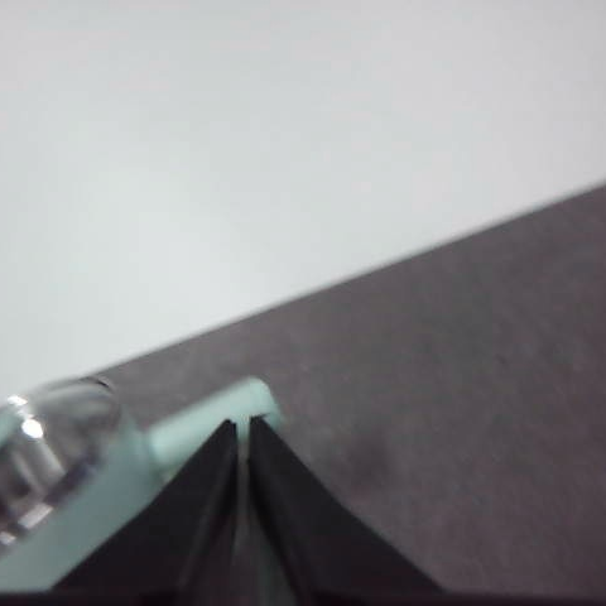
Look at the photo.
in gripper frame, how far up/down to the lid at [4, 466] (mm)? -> 126 down
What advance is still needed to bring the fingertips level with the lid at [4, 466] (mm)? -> 155
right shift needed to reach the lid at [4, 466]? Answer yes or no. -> no
